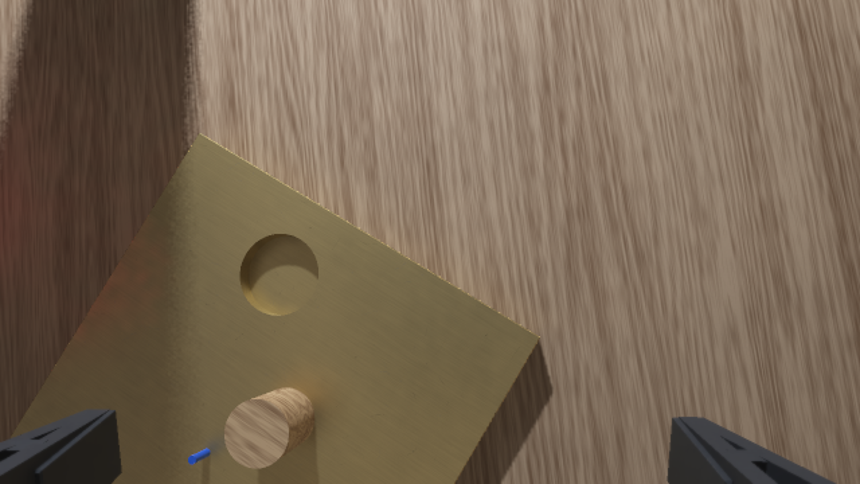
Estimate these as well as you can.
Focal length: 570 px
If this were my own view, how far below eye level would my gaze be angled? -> 81 deg
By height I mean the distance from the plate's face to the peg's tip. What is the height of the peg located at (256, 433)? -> 3.7 cm
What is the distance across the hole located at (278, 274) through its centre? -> 4.4 cm
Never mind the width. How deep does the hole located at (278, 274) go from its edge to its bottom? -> 1.1 cm
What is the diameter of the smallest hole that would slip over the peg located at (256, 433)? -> 3.1 cm
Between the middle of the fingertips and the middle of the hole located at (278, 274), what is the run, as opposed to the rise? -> 10.4 cm
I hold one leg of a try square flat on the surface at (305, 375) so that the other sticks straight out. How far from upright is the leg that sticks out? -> 0 deg
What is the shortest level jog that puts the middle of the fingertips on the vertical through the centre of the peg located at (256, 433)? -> 9.4 cm
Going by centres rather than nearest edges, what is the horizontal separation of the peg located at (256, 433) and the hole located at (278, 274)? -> 7.5 cm
